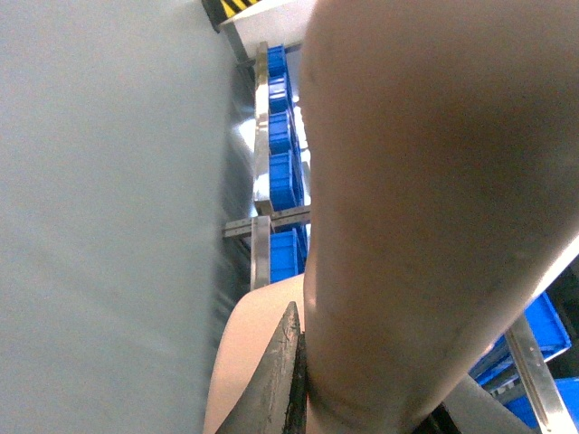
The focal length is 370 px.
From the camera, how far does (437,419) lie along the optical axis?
2.67 inches

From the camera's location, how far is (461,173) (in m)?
0.041

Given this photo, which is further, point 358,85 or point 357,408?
point 357,408

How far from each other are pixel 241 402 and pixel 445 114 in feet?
0.194

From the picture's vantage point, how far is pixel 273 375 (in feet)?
0.233

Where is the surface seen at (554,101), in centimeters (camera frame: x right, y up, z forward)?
(2.6, 1.2, 3.7)

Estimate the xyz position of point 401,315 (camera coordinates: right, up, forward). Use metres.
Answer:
(0.015, -0.014, 0.054)

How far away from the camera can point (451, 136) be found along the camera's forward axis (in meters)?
0.039

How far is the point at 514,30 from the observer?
0.036 m

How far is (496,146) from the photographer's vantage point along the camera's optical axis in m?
0.039

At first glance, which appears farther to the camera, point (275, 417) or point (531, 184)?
point (275, 417)

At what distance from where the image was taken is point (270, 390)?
0.068 m

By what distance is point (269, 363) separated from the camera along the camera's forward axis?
74 millimetres

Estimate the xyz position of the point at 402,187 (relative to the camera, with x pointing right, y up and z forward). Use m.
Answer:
(0.012, 0.004, 0.043)

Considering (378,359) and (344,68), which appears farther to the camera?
(378,359)

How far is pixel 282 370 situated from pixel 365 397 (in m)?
0.017

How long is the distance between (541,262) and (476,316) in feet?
0.038

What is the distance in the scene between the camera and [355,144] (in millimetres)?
43
